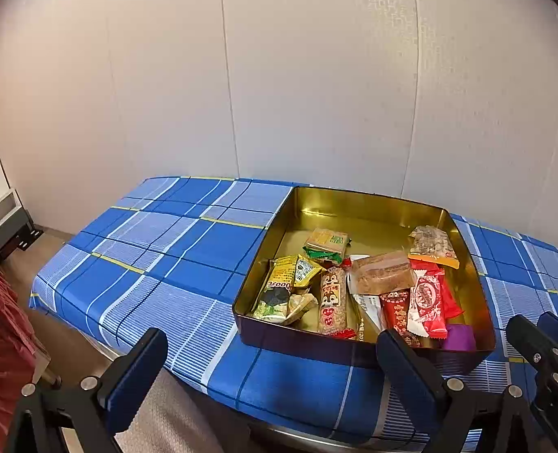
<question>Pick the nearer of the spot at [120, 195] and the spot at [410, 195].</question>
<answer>the spot at [410, 195]</answer>
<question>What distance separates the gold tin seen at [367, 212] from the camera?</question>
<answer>41.8 cm</answer>
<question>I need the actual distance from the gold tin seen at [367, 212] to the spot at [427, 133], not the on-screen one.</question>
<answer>22.7 cm</answer>
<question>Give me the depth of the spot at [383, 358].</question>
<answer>9.4 cm</answer>
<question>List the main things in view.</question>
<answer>A gold-lined container of assorted packets, a table with a blue checked cloth, a pale wall, dark red fabric, a beige cloth and black gripper parts are in view.</answer>
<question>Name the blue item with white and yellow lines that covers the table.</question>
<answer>a checked tablecloth</answer>
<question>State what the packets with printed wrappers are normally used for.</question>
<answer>They are normally used to hold and protect snacks or other food until it is eaten.</answer>
